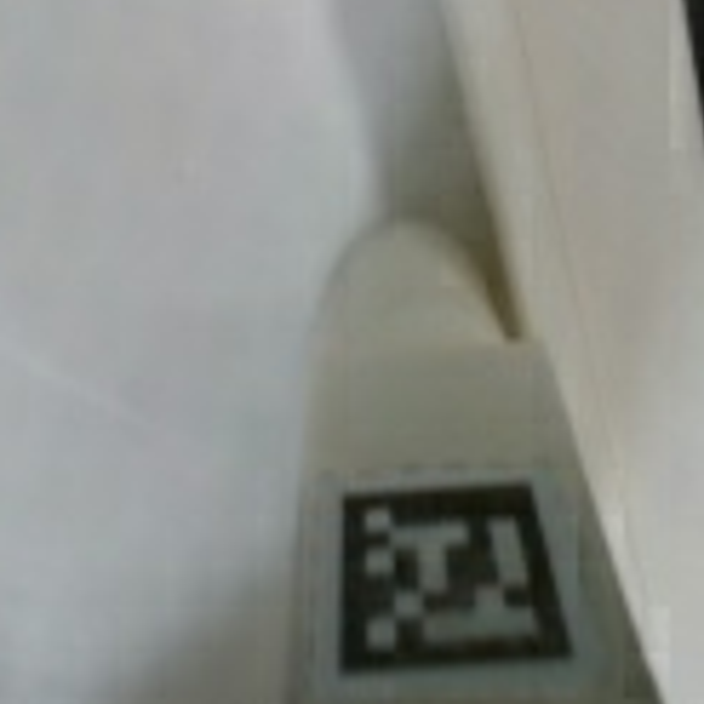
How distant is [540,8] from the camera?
0.377 feet

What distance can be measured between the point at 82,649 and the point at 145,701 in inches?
0.46

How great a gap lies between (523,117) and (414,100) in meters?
0.029

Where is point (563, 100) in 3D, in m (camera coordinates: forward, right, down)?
(0.117, 0.028, -0.019)

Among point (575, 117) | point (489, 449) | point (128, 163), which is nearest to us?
point (489, 449)

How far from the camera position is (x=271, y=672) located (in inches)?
6.26

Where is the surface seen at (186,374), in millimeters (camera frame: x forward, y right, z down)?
(149, -27, 2)

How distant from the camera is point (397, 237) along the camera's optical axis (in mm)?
141

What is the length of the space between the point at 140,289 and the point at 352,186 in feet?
0.114

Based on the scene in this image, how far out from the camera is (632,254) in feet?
0.398

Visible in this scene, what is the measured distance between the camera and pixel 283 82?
0.465ft

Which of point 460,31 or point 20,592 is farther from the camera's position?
point 20,592

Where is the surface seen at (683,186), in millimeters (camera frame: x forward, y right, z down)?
(120, 45, -13)

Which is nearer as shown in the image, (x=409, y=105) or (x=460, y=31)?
(x=460, y=31)

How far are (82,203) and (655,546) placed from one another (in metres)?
0.092

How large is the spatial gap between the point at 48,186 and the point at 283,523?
48 mm

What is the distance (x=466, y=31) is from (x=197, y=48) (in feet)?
0.149

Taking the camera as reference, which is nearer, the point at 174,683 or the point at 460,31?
the point at 460,31

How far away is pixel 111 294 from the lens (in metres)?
0.146

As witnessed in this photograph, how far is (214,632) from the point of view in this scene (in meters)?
0.157

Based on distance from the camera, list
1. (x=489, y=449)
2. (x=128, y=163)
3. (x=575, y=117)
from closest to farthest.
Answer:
(x=489, y=449) < (x=575, y=117) < (x=128, y=163)

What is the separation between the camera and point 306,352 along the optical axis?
0.149 metres

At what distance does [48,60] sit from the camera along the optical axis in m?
0.139
